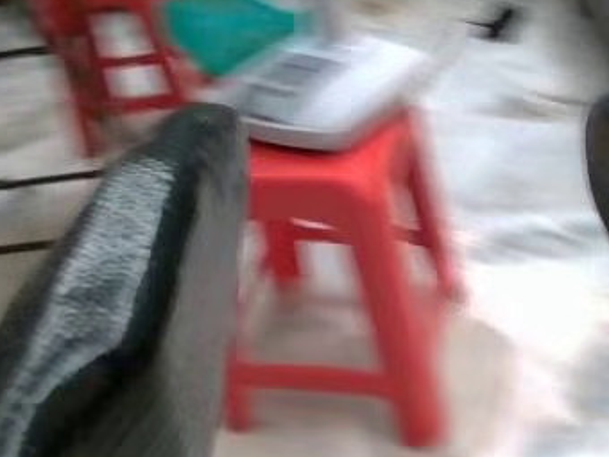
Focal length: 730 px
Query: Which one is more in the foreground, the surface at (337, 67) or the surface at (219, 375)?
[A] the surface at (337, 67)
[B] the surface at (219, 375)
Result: [B] the surface at (219, 375)
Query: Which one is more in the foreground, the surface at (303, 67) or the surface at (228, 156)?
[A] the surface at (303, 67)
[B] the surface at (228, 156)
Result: [B] the surface at (228, 156)
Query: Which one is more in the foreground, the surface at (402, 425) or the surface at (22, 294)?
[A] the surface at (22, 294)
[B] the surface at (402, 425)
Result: [A] the surface at (22, 294)
